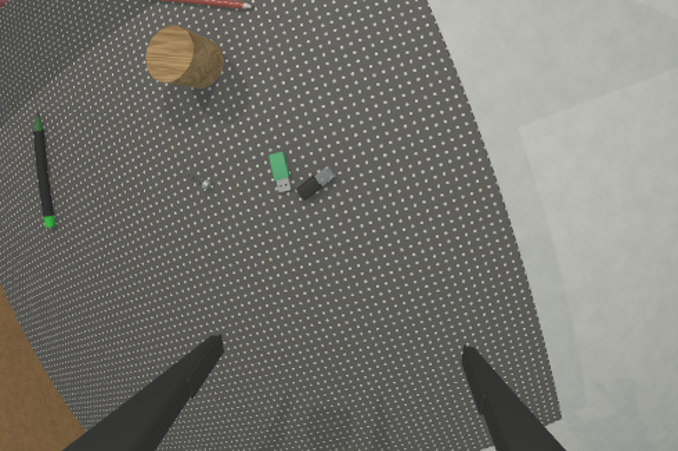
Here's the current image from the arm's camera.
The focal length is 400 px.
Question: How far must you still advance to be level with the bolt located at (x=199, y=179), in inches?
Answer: 10.0 inches

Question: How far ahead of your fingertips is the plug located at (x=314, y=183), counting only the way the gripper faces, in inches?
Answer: 9.5 inches

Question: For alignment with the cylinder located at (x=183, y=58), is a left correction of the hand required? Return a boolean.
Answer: true

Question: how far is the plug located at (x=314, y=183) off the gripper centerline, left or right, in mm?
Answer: 45 millimeters to the left

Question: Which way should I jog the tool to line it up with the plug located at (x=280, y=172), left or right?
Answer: left

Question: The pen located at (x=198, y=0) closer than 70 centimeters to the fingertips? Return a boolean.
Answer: true

